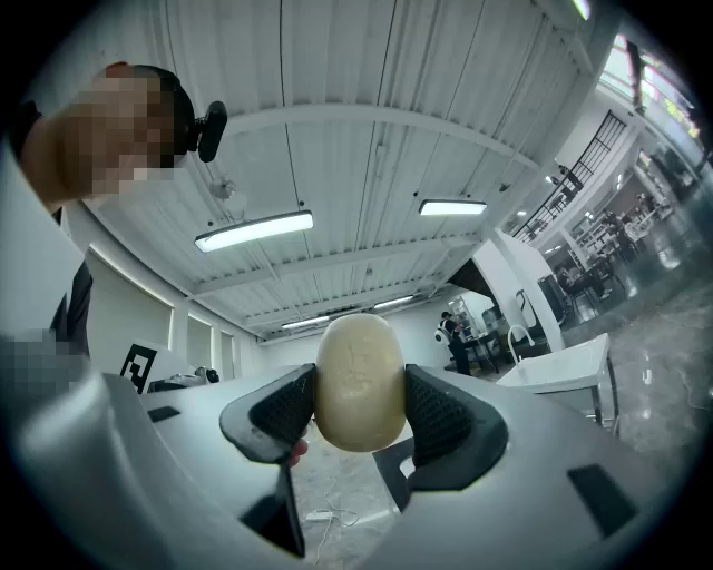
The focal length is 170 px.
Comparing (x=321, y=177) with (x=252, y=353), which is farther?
(x=252, y=353)

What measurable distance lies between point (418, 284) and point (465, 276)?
4.985 feet

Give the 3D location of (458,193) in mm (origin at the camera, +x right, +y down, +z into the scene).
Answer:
(1475, -1320, 2063)

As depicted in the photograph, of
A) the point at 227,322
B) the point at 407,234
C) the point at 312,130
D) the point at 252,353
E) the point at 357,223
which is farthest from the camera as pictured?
the point at 252,353

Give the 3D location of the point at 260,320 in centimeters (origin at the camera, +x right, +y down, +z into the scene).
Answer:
(-226.4, 85.4, 356.8)

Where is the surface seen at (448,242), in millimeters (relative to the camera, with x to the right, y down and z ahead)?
(1779, -809, 2999)

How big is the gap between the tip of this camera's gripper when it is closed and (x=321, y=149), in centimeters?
166.4

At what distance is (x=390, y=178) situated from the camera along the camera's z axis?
5.448 feet

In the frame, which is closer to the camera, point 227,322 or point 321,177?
point 321,177

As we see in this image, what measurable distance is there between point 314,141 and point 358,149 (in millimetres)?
399

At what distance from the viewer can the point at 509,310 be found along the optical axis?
9.508 ft

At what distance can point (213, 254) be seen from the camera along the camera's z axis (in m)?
1.75

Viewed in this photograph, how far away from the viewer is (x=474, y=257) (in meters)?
3.56

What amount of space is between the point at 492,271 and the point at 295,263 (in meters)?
4.16

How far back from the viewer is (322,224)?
1.98 meters

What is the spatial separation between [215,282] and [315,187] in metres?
2.06

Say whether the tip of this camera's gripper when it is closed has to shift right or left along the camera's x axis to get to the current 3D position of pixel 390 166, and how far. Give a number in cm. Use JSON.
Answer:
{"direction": "right", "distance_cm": 35.3}

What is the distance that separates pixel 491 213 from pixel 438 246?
136.1 cm

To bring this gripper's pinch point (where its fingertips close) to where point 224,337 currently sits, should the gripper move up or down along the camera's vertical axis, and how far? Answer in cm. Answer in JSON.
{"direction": "down", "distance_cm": 112.9}

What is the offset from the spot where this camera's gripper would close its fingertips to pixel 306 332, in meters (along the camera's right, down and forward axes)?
(-1.444, 1.360, 4.545)

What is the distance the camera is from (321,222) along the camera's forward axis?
6.345 ft

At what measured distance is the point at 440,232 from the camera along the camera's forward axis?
9.294ft

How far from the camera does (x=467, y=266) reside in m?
4.03

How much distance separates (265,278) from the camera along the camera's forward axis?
2258 mm

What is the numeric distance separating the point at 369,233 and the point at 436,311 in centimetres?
428.7

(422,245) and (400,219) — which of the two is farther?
(422,245)

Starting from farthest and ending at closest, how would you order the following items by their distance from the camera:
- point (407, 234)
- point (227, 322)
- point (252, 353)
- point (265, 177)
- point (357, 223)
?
point (252, 353) > point (227, 322) > point (407, 234) > point (357, 223) > point (265, 177)
